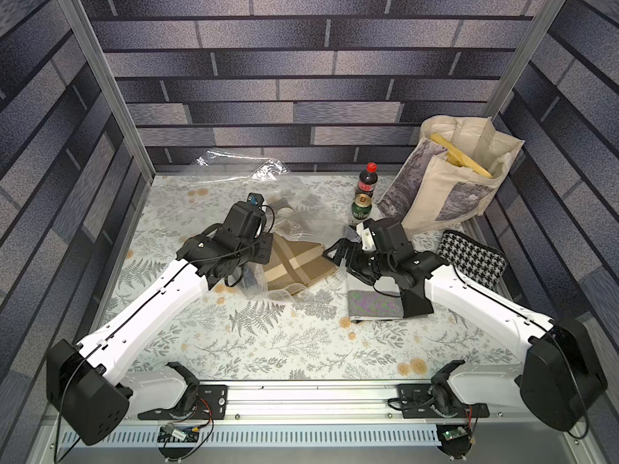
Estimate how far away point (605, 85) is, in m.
0.68
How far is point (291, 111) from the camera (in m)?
1.07
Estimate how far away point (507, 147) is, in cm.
93.8
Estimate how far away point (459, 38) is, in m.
0.89
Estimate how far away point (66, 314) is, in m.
0.81
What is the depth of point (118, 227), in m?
1.07
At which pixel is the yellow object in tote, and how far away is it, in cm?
(452, 155), 93.3 cm
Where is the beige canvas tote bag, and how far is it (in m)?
(459, 162), 0.921 m
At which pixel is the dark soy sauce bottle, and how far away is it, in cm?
(367, 182), 108.1 cm
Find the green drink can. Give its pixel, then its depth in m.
(362, 205), 1.005 m
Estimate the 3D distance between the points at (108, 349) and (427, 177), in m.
0.84
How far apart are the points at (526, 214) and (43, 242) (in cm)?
124.3
